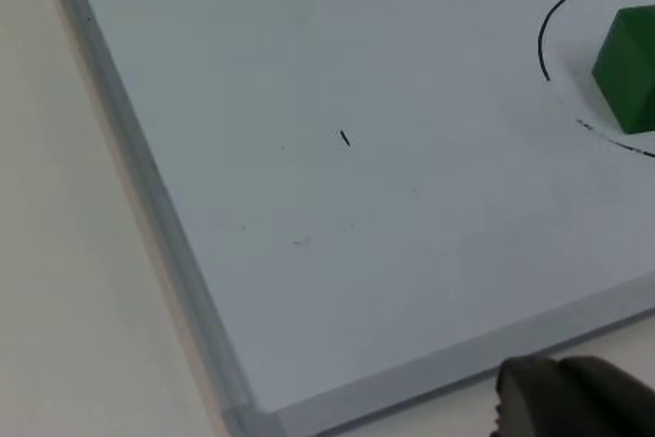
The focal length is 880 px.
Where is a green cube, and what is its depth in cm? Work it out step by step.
Pixel: (636, 68)
Edge pixels: (628, 7), (628, 133)
Span in pixels = 133 - 7 = 126 px
Real span ≈ 6.9 cm
Distance = focal length * real span / span in pixels = 880 * 6.9 / 126 = 48.2 cm
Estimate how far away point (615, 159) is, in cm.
48.8
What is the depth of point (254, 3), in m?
0.593
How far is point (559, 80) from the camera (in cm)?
52.8
